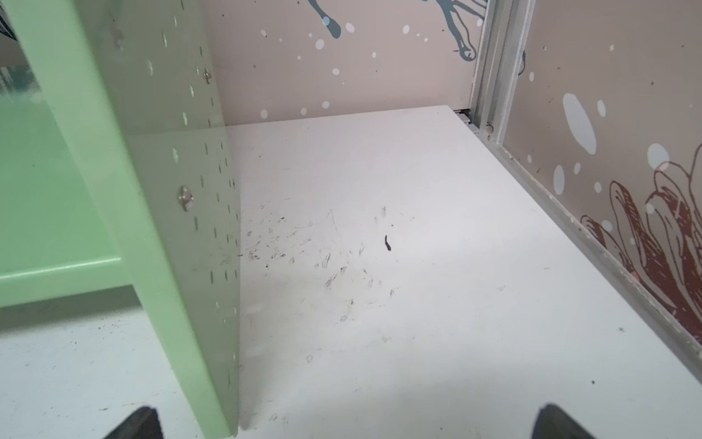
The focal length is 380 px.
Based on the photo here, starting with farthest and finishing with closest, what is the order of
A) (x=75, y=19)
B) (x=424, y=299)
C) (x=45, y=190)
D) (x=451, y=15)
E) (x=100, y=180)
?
(x=451, y=15), (x=424, y=299), (x=45, y=190), (x=100, y=180), (x=75, y=19)

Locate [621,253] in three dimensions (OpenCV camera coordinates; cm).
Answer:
(24.1, 2.8, 33.8)

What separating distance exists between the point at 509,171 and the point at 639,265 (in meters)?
0.135

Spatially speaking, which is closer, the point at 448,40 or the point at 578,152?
the point at 578,152

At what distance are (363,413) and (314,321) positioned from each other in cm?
6.3

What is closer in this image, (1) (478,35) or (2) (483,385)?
(2) (483,385)

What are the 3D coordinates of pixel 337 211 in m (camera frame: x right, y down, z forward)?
(-0.012, -0.007, 0.332)

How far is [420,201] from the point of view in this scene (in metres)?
0.340

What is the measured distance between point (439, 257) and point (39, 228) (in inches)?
9.41

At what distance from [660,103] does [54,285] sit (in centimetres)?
37.5

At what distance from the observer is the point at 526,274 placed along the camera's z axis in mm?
275

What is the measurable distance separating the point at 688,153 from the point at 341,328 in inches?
10.55

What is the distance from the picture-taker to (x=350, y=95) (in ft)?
1.576

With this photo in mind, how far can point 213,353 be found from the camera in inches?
6.37

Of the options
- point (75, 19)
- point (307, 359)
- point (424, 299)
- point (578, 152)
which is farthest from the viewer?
point (578, 152)

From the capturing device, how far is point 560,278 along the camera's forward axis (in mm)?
272

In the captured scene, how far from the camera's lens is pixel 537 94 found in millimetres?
417

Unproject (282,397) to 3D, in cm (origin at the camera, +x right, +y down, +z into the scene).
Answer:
(-3.8, 9.1, 20.9)

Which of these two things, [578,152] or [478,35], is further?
[478,35]

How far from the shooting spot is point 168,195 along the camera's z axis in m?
0.121

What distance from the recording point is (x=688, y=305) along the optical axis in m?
0.285

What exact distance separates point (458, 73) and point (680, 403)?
1.287ft

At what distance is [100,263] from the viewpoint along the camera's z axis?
111mm
